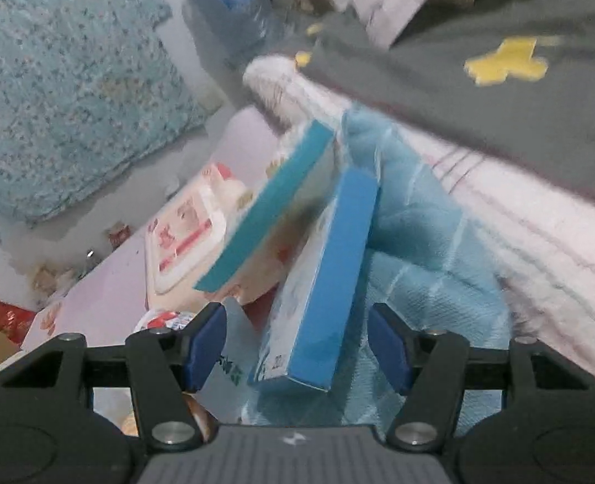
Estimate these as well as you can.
Which has the lower depth value, pixel column 68, row 317 or pixel column 474, row 445? Tell me briefly. Pixel column 474, row 445, it seems.
what depth is pixel column 32, row 151 at
Answer in centimetres. Tell me briefly. 152.5 cm, roughly.
Range to pixel column 65, row 70 (centimetres)? Tell me briefly. Roughly 143.2 cm.
Checking: how far is pixel column 474, row 445 from pixel column 65, row 70 (centimetres)? Tell me briefly. Roughly 186.1 cm.
What's the depth of pixel column 442, row 88 in this frame (centimetres)? Tell me briefly. Estimated at 26.9 cm.
Need depth of pixel column 441, row 247 from the camera. Answer in centimetres. Tell me briefly. Around 16.4 cm.
How far away does pixel column 261, row 38 sit from the point where this was shot (centimetres)? Tell me briefly. Roughly 143.1 cm from the viewpoint.
